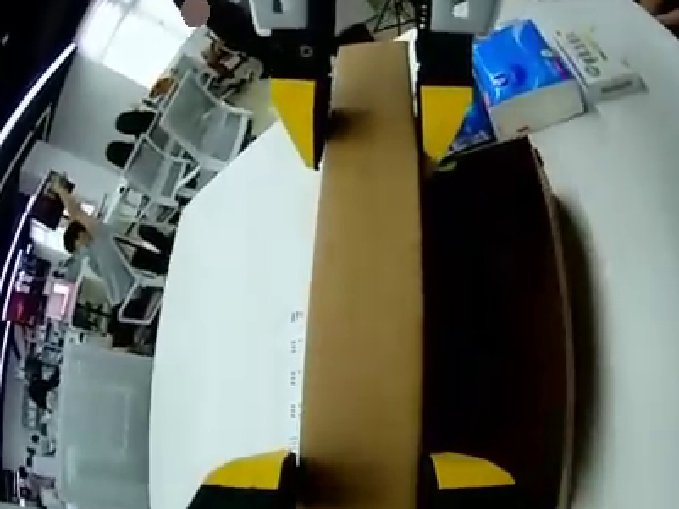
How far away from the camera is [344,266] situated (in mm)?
130

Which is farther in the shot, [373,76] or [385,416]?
[373,76]

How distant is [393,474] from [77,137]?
6055 millimetres

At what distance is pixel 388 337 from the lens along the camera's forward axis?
0.382 feet

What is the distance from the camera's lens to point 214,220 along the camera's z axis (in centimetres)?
82.5

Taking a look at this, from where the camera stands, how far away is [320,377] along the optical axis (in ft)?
0.380

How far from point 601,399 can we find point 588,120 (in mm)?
277

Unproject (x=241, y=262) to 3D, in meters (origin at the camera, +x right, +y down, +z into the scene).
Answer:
(-0.183, 0.013, 0.651)

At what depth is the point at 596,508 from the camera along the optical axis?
166mm

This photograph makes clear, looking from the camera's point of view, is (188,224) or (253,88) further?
(253,88)

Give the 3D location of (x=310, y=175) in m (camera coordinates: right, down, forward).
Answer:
(-0.049, -0.135, 0.596)

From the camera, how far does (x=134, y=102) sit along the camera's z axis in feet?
13.859

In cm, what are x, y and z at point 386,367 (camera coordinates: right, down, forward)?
(1.6, 3.7, 11.3)

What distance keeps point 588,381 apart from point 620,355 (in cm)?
3.4

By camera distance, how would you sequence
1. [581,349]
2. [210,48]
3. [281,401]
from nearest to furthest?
1. [581,349]
2. [281,401]
3. [210,48]

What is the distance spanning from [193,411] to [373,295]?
626 mm

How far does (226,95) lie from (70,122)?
102.51 inches

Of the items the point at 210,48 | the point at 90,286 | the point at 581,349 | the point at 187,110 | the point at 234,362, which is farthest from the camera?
the point at 210,48

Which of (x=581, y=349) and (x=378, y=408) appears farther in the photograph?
(x=581, y=349)

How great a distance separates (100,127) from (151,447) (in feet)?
17.524

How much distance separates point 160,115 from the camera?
112.54 inches

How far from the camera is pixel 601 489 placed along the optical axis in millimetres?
172

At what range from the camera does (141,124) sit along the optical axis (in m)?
2.732
